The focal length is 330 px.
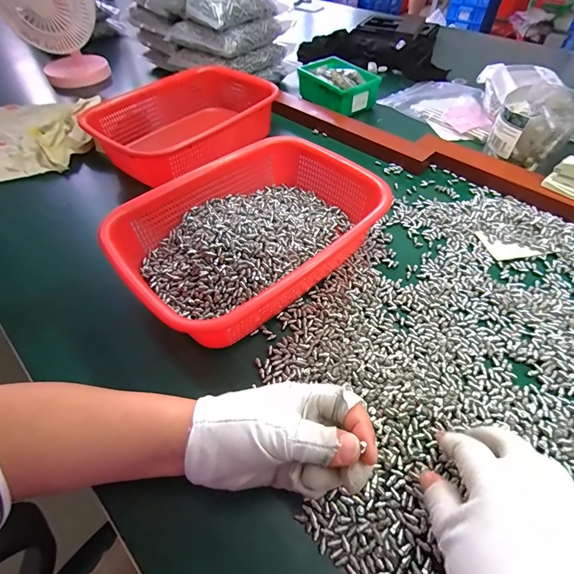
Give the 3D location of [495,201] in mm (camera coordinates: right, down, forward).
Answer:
(283, -116, 446)

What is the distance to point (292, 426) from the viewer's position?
201mm

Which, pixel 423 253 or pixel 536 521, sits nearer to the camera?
pixel 536 521

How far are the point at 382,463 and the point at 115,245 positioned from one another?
12.93 inches

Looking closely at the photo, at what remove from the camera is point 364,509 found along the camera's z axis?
241 millimetres

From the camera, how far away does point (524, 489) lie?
0.183 m

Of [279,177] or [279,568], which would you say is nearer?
[279,568]

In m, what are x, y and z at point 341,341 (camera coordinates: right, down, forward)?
(0.054, 0.053, 0.323)

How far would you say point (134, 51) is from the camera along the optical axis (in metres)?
1.099

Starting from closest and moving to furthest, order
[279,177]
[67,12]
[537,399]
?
[537,399], [279,177], [67,12]

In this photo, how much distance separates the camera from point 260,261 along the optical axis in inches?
13.93

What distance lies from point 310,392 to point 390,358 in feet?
0.391

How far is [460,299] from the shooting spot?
0.357m

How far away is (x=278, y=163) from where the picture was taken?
1.515ft

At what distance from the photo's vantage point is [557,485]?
187 mm

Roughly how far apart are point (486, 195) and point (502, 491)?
41.2 centimetres

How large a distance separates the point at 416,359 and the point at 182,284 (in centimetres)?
25.1

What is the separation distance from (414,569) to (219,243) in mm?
315

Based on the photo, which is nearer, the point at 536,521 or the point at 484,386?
the point at 536,521

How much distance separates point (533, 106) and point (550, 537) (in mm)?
608

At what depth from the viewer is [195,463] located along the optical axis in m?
0.203

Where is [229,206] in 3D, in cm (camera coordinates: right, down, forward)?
(-7.2, -10.1, 41.2)

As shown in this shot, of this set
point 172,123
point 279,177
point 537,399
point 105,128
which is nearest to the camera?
point 537,399
